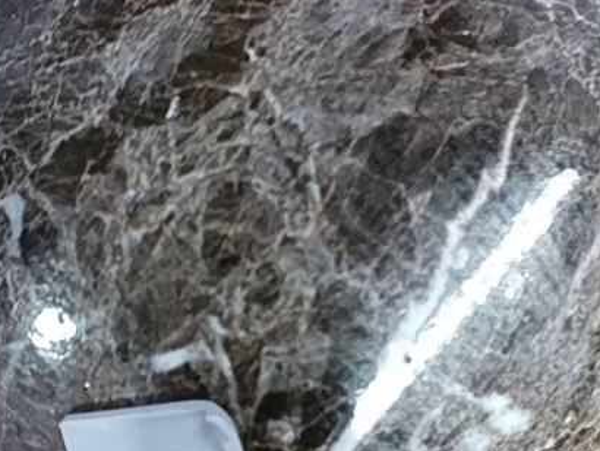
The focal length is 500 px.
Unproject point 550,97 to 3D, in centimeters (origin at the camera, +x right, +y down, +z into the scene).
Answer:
(5.5, -2.8, 9.8)

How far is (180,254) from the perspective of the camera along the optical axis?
8.8cm

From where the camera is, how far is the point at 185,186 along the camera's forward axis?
0.09 metres

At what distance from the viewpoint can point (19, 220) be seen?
3.26 inches

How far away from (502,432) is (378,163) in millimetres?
66

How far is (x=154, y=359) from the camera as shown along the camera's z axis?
88mm

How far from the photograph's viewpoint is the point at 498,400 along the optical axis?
3.96 inches

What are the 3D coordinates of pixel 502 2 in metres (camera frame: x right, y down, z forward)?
(0.044, -0.048, 0.095)

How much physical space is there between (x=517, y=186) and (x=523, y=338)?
0.03 meters

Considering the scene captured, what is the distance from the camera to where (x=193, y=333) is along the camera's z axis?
0.09 metres

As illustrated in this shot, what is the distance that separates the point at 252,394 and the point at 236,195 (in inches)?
1.49

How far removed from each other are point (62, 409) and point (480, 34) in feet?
0.37

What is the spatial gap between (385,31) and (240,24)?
1.08 inches

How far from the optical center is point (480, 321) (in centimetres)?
9.8

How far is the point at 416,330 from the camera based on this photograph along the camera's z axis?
0.10 metres

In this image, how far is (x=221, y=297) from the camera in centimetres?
9.0

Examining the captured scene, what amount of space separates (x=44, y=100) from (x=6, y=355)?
5.0 cm

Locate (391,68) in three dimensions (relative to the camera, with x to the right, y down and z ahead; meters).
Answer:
(0.018, -0.030, 0.092)
